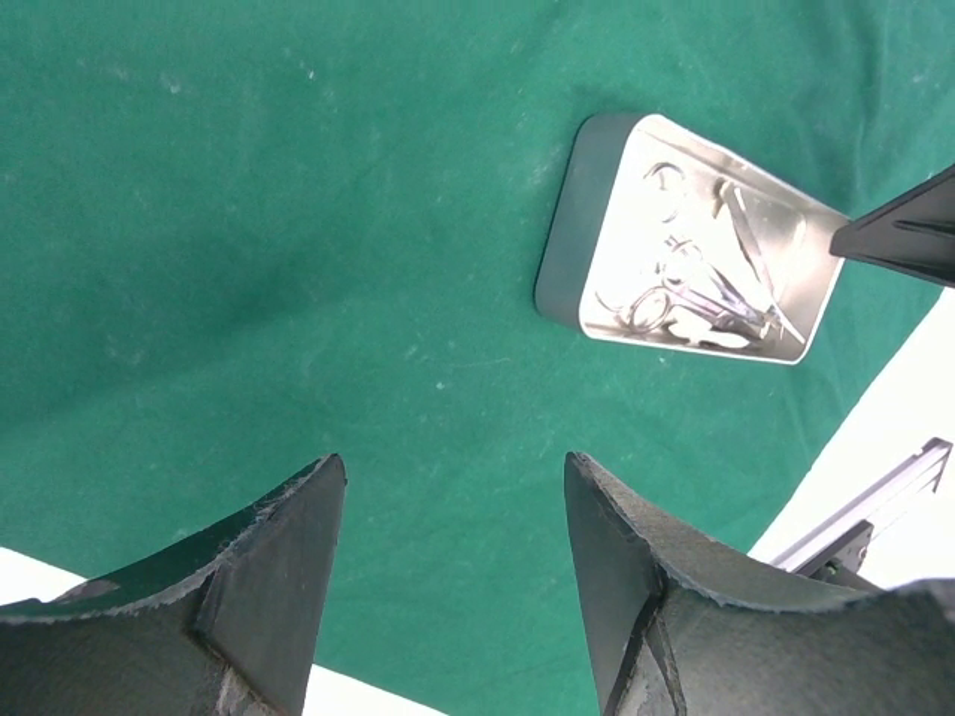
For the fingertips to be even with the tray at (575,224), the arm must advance 0.11 meters.
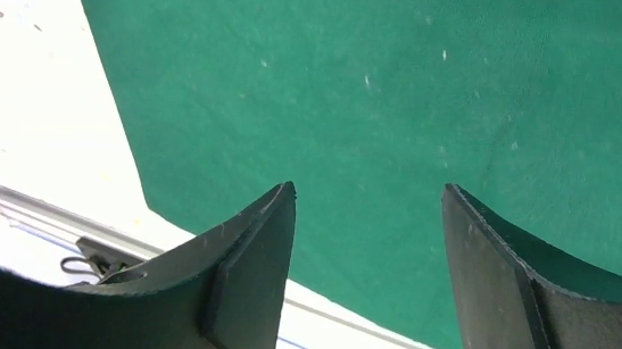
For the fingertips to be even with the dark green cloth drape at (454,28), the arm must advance 0.09 meters.
